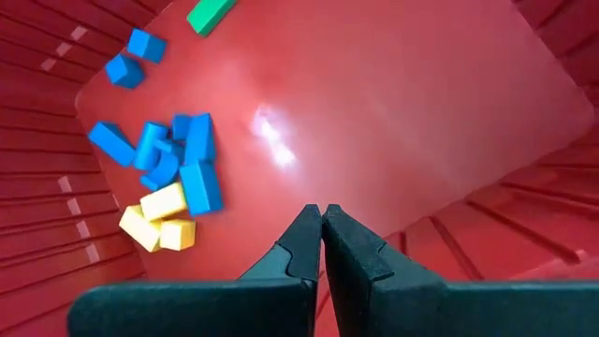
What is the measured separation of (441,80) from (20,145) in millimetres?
352

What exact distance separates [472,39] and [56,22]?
0.335 metres

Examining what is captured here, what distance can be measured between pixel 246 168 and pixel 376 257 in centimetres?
21.4

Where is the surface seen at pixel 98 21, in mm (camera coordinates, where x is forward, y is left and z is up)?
(272, 180, 130)

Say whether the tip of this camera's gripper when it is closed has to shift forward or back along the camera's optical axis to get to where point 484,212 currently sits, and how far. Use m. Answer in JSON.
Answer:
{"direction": "forward", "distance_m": 0.077}

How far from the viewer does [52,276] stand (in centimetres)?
23.7

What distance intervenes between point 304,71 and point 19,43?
24.3 centimetres

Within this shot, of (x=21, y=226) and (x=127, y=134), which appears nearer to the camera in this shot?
(x=21, y=226)

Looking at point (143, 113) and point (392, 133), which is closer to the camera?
point (392, 133)

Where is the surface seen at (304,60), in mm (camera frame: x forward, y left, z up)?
(254, -5, 87)

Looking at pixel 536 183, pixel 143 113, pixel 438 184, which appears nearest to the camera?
pixel 536 183

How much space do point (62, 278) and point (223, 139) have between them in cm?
17.1

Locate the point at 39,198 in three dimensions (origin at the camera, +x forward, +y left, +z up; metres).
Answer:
(0.256, 0.219, -0.029)

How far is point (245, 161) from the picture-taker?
10.67 inches

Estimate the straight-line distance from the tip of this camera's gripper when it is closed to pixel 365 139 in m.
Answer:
0.144

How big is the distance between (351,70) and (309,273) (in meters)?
0.211

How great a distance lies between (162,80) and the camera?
0.297 meters

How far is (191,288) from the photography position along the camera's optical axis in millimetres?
34

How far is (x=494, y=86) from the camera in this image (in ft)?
0.708

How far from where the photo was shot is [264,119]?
10.46 inches

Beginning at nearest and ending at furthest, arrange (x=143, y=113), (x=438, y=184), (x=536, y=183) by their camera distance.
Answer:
(x=536, y=183) → (x=438, y=184) → (x=143, y=113)

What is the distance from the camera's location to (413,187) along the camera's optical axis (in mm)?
232

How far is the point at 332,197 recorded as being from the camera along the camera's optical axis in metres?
0.249

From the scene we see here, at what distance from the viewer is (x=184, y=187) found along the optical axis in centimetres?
26.3

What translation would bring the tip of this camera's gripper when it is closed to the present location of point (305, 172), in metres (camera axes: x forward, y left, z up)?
(0.146, 0.004, 0.012)

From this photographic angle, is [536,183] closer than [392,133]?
Yes

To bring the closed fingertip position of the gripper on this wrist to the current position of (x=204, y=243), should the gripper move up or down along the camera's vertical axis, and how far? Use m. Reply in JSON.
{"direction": "down", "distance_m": 0.056}
